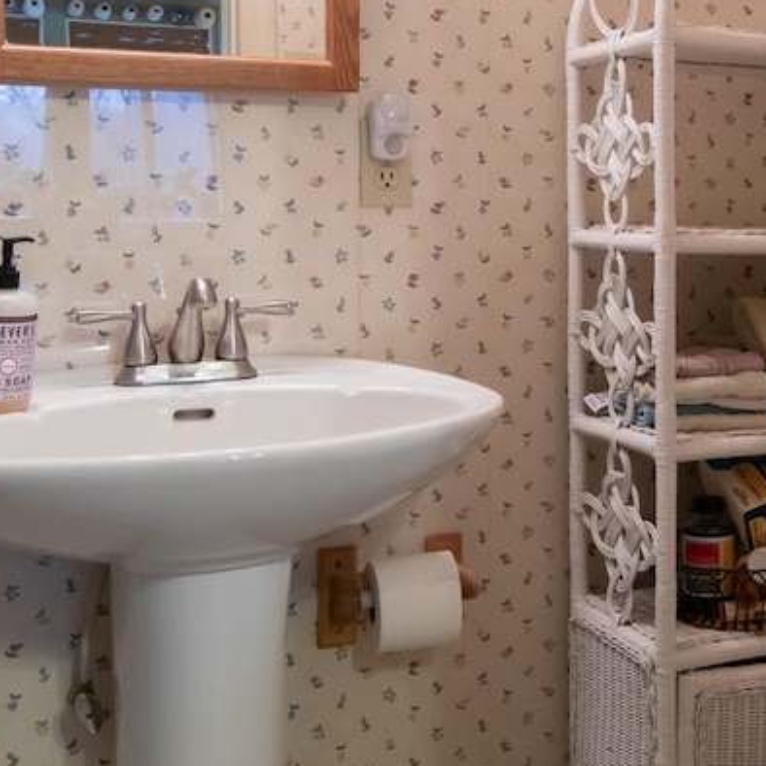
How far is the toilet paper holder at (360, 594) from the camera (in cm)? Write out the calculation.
Edge pixels: (314, 591), (482, 591)
True size: about 22.5 cm
Size in the image = 482 - 314 = 168 px
Focal length: about 1250 px
Depth = focal length * true size / size in the image = 1250 * 22.5 / 168 = 167.4 cm
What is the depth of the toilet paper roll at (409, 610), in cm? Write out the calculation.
Edge pixels: (415, 553), (415, 654)
True size: about 13.0 cm
Size in the image = 654 - 553 = 101 px
Depth = focal length * true size / size in the image = 1250 * 13.0 / 101 = 160.9 cm
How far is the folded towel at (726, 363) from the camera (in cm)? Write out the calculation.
Edge pixels: (675, 366), (762, 359)
True size: about 11.5 cm
Size in the image = sqrt((762 - 675)^2 + (366 - 359)^2) = 87 px
Depth = focal length * true size / size in the image = 1250 * 11.5 / 87 = 165.2 cm
